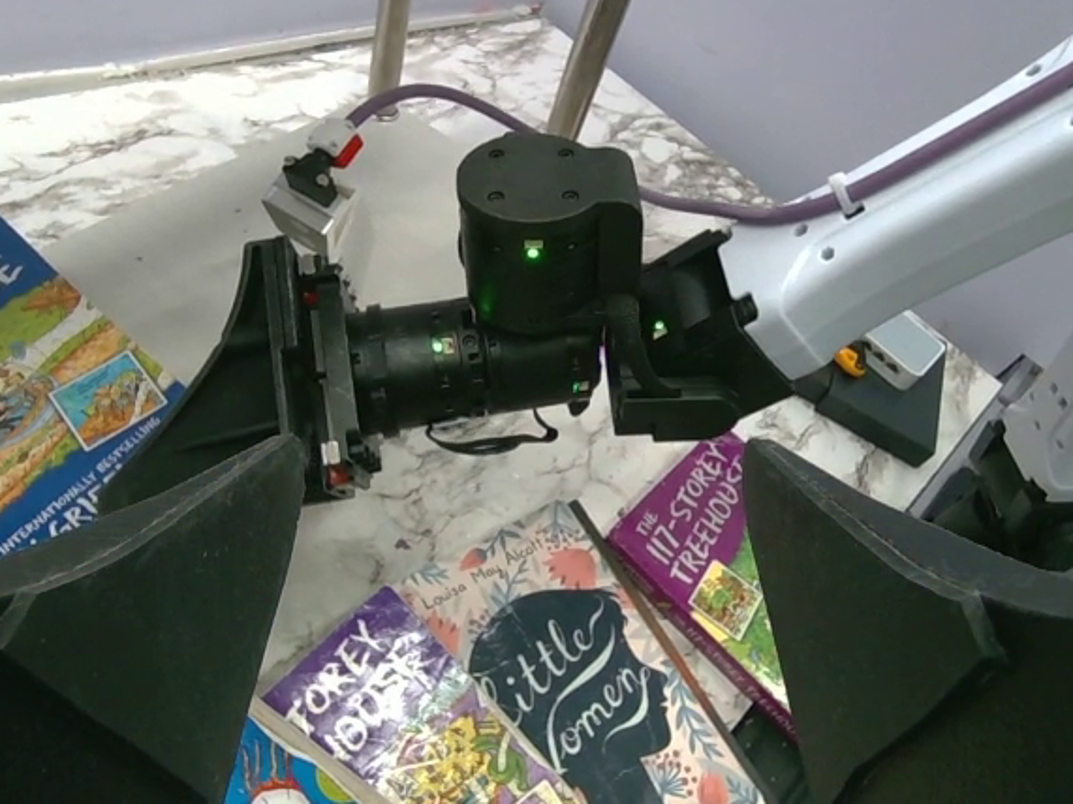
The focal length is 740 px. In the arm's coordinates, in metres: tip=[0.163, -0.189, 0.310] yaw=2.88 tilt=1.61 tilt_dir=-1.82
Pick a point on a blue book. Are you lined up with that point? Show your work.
Blue book: at (53, 395)
Where the gripper would land if it went straight down: (385, 767)
Error right in the picture: about -0.179 m
Error up in the picture: about 0.128 m
Picture right, in the arm's axes = (cos(yaw), sin(yaw)) = (cos(2.88), sin(2.88)) = (-0.966, 0.259)
Picture up, in the arm's axes = (-sin(yaw), cos(yaw)) = (-0.259, -0.966)
Move = error right * picture right + error up * picture up = -0.179 * (-0.966, 0.259) + 0.128 * (-0.259, -0.966) = (0.140, -0.170) m
Target = tip + move = (0.163, -0.189) + (0.140, -0.170) = (0.303, -0.359) m
Length of the move = sqrt(0.140^2 + (-0.170)^2) = 0.220 m
Lined up (within 0.02 m)? 0.220 >= 0.02, so no
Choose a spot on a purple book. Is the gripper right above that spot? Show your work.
Purple book: at (684, 549)
Where the gripper would land if it went straight down: (385, 767)
Error right in the picture: about 0.172 m
Error up in the picture: about 0.145 m
Picture right, in the arm's axes = (cos(yaw), sin(yaw)) = (cos(2.88), sin(2.88)) = (-0.966, 0.259)
Picture up, in the arm's axes = (-sin(yaw), cos(yaw)) = (-0.259, -0.966)
Move = error right * picture right + error up * picture up = 0.172 * (-0.966, 0.259) + 0.145 * (-0.259, -0.966) = (-0.204, -0.096) m
Target = tip + move = (0.163, -0.189) + (-0.204, -0.096) = (-0.041, -0.285) m
Length of the move = sqrt((-0.204)^2 + (-0.096)^2) = 0.225 m
Lined up (within 0.02 m)? 0.225 >= 0.02, so no
